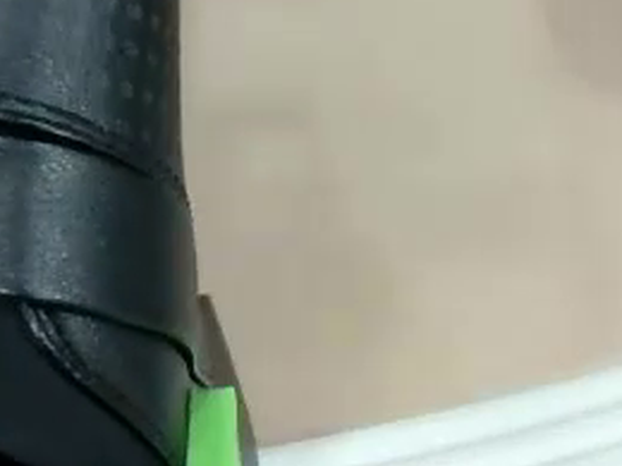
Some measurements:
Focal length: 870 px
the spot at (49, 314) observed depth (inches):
4
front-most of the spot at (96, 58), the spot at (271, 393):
spot at (96, 58)
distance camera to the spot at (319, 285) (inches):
16
